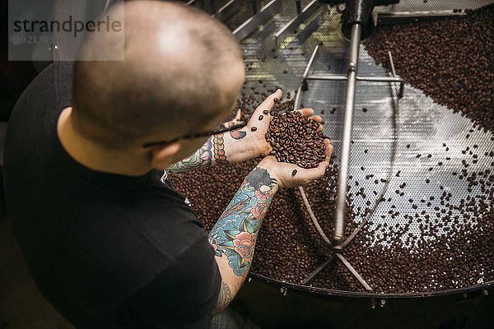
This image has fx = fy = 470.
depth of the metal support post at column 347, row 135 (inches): 46.1
